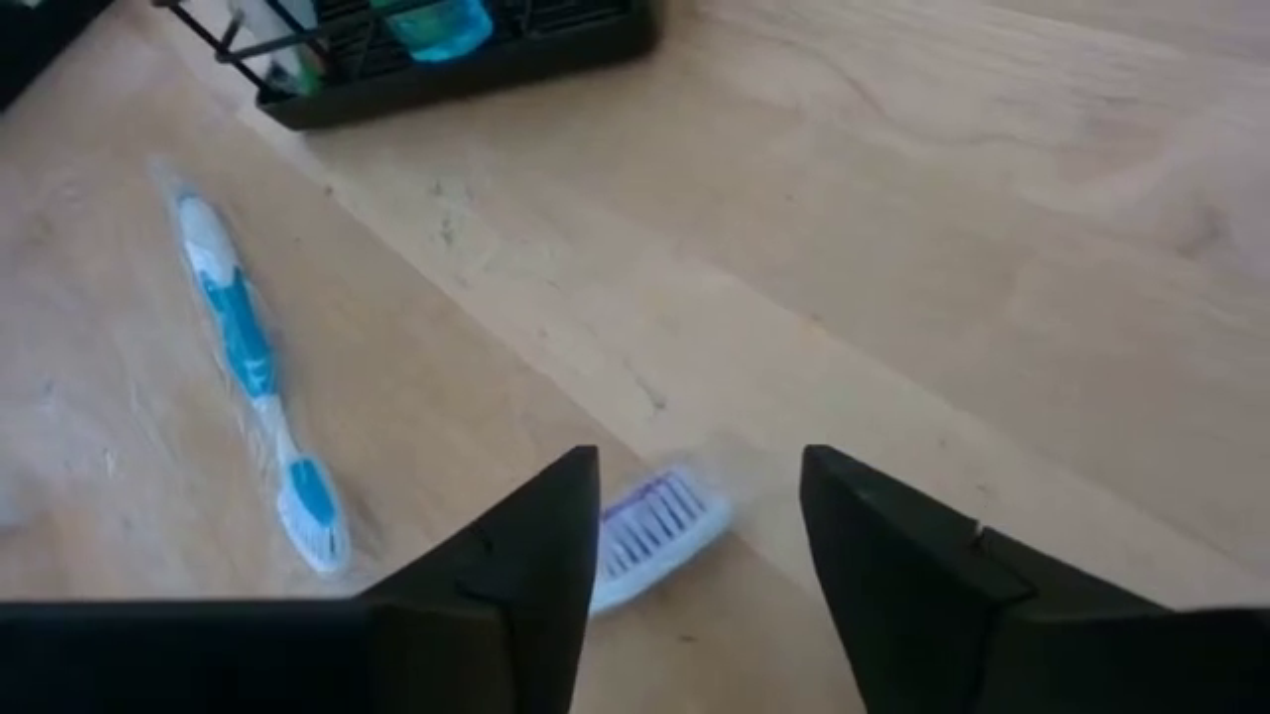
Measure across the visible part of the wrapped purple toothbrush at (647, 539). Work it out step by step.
True size ≈ 1.9 cm
Edges: (620, 500), (669, 572)
Size in pixels = √((669 − 620)² + (572 − 500)²) = 87 px
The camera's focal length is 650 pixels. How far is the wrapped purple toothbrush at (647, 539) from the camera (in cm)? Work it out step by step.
Depth = focal length × true size ÷ size in pixels = 650 × 1.9 ÷ 87 = 14.2 cm
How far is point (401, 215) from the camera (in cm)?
20.8
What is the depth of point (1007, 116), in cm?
14.5
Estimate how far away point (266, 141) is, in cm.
25.7
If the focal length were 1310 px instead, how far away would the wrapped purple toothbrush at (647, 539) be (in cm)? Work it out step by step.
Depth = focal length × true size ÷ size in pixels = 1310 × 1.9 ÷ 87 = 28.6 cm
